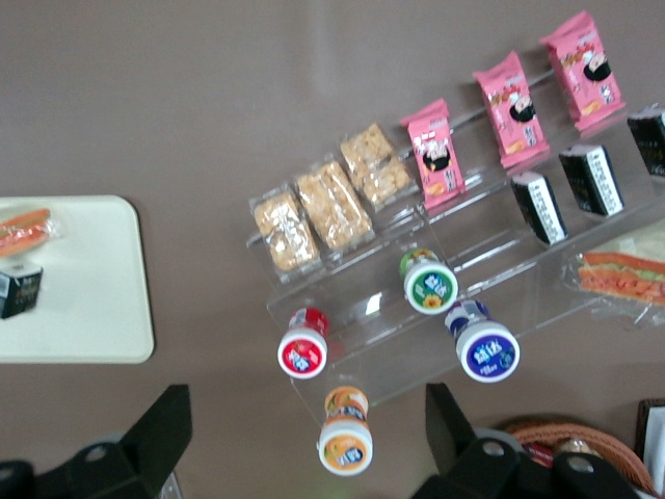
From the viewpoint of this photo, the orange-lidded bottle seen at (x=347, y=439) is 39.5 centimetres away.
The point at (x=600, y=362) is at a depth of 60.7 centimetres.
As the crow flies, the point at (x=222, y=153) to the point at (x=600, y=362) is 64.5 centimetres.
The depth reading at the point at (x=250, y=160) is 56.6 centimetres.
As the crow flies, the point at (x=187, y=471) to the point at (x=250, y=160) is 54.0 centimetres.
